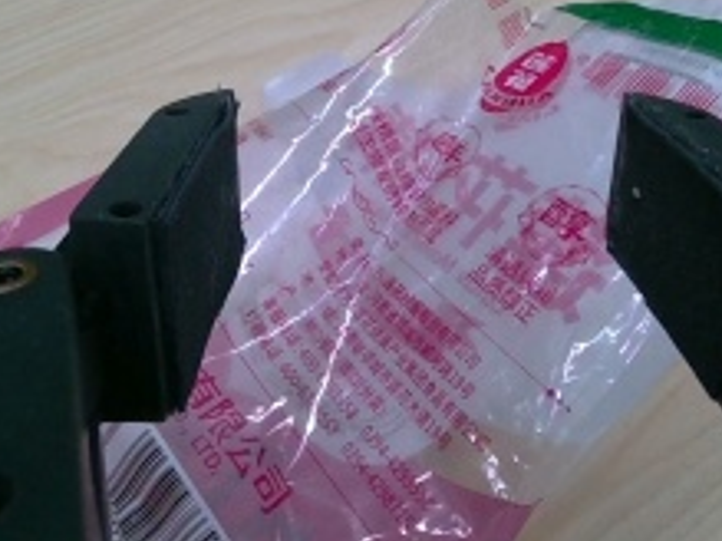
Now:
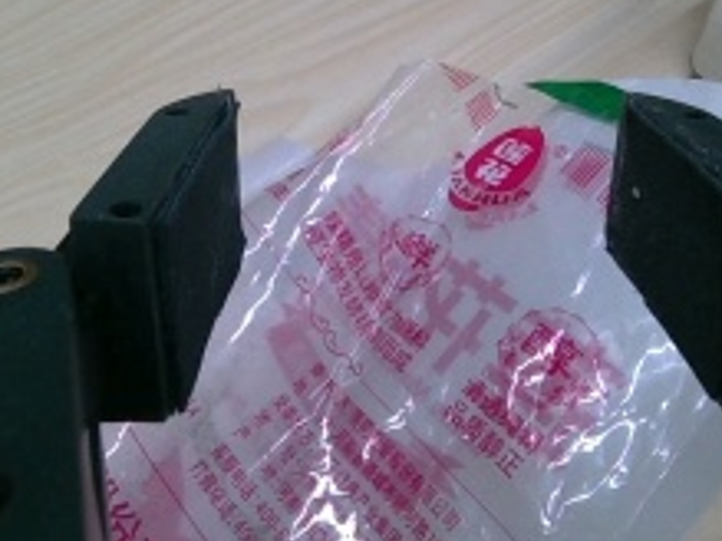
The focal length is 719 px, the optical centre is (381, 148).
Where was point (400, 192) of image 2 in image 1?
[435, 99]
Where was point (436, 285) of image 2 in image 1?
[465, 176]
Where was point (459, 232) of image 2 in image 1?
[488, 133]
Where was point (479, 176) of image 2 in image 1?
[508, 84]
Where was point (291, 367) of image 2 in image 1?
[333, 239]
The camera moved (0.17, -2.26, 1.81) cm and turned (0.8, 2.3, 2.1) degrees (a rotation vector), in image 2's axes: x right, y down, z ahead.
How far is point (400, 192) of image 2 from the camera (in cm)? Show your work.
In image 1: (435, 99)
Lens distortion: small
Without the rotation = (435, 99) rotated by (-0.8, -2.3, -2.1) degrees = (404, 108)
Disparity in y = 108 − 192 = -84 px
Pixels from centre = 108 − 148 = -40 px
Depth = (focal length × move down − pixels from centre × move ahead) / disparity = (719 × (-2.26) − (-40) × 1.81) / (-84) = (-1624.94 − (-72.4)) / (-84) = -1552.54 / (-84) = 18.5 cm
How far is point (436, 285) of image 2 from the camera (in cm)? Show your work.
In image 1: (465, 176)
Lens distortion: small
Without the rotation = (465, 176) rotated by (-0.8, -2.3, -2.1) degrees = (437, 183)
Disparity in y = 183 − 285 = -102 px
Pixels from centre = 183 − 148 = 35 px
Depth = (focal length × move down − pixels from centre × move ahead) / disparity = (719 × (-2.26) − 35 × 1.81) / (-102) = (-1624.94 − 63.35) / (-102) = -1688.29 / (-102) = 16.6 cm
